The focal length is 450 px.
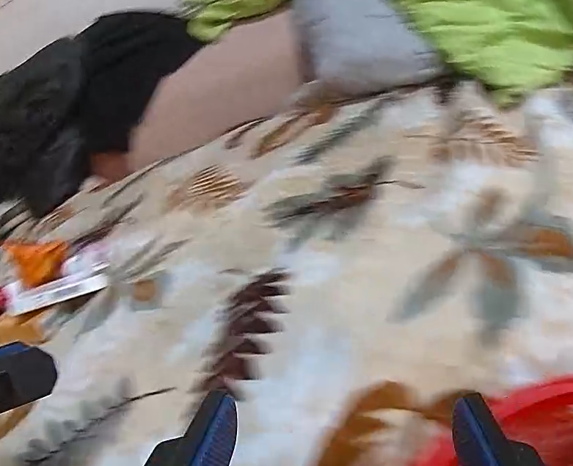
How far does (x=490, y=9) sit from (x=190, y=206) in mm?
543

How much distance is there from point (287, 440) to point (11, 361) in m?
0.166

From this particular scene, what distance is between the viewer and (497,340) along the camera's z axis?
0.814 feet

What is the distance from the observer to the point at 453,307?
28.0cm

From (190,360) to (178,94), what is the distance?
2.052 feet

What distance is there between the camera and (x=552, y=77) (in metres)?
0.533

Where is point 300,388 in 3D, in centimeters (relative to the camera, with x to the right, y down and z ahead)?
(0.7, 9.6, 26.9)

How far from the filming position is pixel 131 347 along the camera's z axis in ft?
1.189

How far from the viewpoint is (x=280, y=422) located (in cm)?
25.6

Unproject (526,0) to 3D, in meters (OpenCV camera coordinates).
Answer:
(0.369, -0.392, 0.586)

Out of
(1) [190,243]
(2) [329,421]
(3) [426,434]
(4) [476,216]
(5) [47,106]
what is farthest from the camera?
(5) [47,106]

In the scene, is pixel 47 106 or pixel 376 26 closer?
pixel 376 26

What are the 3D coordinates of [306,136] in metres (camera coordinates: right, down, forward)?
(0.026, -0.140, 0.640)

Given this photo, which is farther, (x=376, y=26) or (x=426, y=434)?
(x=376, y=26)

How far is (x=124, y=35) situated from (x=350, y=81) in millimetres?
545

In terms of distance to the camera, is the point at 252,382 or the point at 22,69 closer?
the point at 252,382

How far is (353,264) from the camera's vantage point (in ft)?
1.146

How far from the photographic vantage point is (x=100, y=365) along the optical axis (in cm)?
35.5

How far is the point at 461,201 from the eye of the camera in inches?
14.58

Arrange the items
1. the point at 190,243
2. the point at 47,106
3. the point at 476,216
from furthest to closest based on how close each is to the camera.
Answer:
the point at 47,106 → the point at 190,243 → the point at 476,216

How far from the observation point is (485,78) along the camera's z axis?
56.1cm

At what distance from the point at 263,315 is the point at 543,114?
40.2cm
